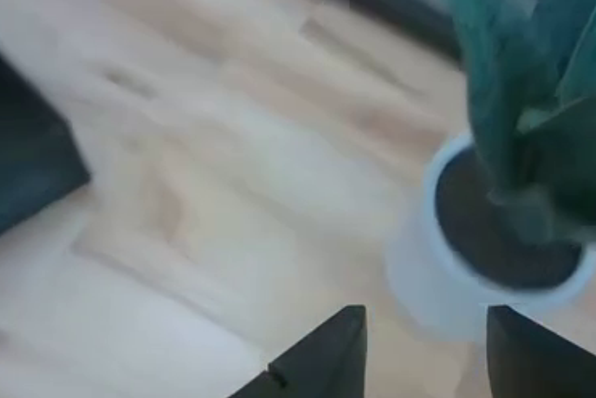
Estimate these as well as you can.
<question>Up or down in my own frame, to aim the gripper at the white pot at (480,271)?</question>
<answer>Down.</answer>
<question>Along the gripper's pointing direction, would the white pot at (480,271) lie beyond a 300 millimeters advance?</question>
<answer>No.</answer>
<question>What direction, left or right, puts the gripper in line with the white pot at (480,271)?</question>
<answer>right</answer>
